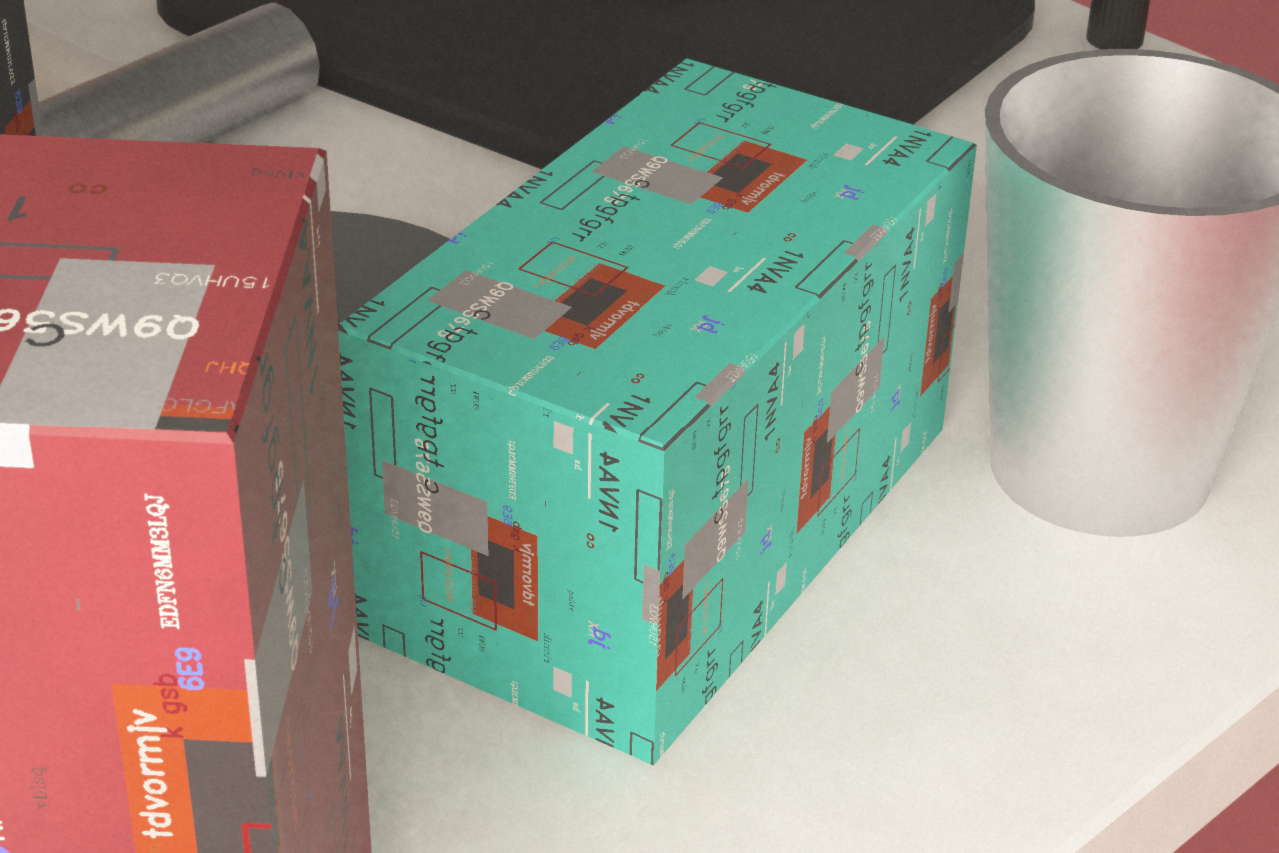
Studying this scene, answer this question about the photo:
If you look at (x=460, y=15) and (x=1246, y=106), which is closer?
(x=1246, y=106)

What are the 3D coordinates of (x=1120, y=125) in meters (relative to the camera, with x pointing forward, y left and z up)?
(0.498, -0.102, 0.064)

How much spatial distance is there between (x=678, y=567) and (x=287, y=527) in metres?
0.15

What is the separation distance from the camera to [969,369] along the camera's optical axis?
21.48 inches

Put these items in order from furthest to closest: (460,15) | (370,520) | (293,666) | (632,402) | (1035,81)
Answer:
(460,15)
(1035,81)
(370,520)
(632,402)
(293,666)

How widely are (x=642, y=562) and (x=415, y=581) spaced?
56 millimetres

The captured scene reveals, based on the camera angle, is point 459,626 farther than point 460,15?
No

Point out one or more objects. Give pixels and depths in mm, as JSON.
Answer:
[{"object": "cup", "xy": [1126, 285], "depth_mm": 451}]

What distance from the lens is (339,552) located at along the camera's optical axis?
315 mm

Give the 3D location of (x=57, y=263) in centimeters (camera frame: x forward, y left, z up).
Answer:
(26.5, 6.6, 1.8)

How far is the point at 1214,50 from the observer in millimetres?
2022

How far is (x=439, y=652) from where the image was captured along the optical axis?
0.45 metres

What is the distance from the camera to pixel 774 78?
64.0 centimetres

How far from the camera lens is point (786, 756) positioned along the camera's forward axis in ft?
1.44

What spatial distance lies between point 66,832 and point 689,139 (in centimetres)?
24.4

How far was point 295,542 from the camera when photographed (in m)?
0.28

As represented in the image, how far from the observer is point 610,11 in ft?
2.20

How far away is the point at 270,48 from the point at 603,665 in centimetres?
25.7
